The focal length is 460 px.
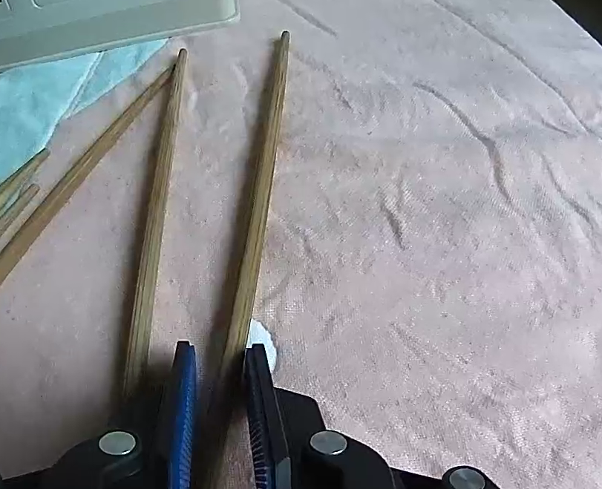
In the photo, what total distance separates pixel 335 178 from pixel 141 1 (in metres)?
0.16

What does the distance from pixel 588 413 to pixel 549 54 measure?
22.0 centimetres

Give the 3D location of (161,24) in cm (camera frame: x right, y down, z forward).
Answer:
(-7.8, -13.2, 24.1)

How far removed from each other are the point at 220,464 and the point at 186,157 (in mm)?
119

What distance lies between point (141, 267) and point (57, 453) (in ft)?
0.22

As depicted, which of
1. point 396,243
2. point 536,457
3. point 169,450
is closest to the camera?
point 169,450

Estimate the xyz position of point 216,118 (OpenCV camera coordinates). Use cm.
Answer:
(-3.6, -5.5, 19.3)

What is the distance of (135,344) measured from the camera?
5.00 inches

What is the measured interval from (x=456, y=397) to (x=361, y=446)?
0.05 metres

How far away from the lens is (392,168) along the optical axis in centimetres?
17.5

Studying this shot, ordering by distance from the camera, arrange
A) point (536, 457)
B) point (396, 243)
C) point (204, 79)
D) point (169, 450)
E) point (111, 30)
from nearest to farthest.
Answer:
point (169, 450)
point (536, 457)
point (396, 243)
point (204, 79)
point (111, 30)

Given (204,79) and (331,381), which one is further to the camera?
(204,79)

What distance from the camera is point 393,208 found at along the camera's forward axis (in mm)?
163

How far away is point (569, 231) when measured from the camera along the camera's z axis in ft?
0.52

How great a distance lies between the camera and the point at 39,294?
13.9 centimetres

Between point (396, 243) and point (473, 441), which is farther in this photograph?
point (396, 243)

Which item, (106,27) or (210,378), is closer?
(210,378)

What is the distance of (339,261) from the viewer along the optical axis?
0.15m

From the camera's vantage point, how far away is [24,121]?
19.9 cm

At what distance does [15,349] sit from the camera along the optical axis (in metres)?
0.13

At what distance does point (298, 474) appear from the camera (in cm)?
7.6

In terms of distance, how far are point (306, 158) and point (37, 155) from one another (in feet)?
0.40

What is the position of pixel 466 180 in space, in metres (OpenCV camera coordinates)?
(0.066, -0.025, 0.172)
